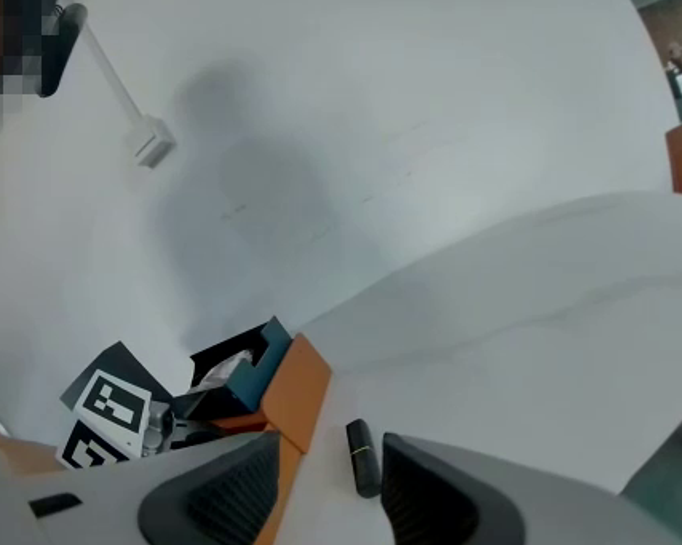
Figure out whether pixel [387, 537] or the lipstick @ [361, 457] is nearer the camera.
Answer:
Pixel [387, 537]
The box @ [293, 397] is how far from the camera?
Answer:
23.6 cm
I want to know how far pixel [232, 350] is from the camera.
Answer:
35.6 cm
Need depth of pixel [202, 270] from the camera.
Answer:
52.7 cm
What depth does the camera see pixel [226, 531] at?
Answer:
4.5 cm
